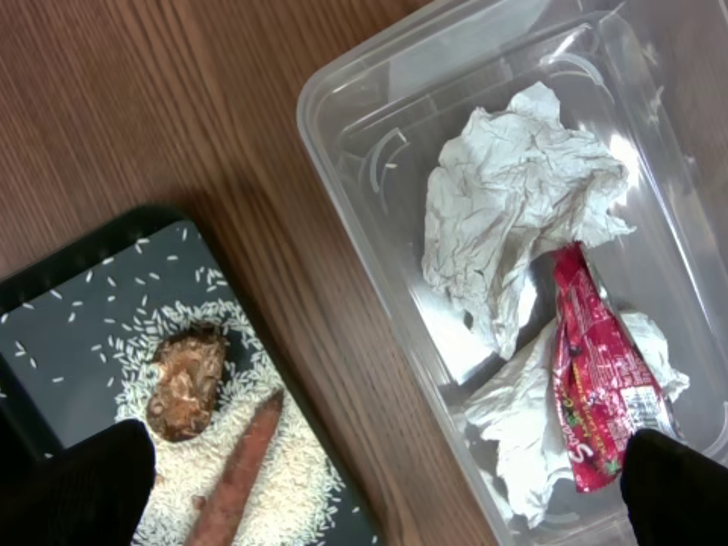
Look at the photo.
- does the spot at [702, 90] exceed 20 in in distance from the camera
- No.
- Report the depth value at the spot at [205, 422].
- ~11.6 in.
- Looking at this photo, would you say the spot at [639, 475] is nearer to the camera than the spot at [182, 366]?
- Yes.
- Hey, which is nearer the camera, the spot at [65, 525] or the spot at [452, 498]?
- The spot at [65, 525].
- I'd like the distance from the camera to the spot at [200, 52].
- ~11.3 in.
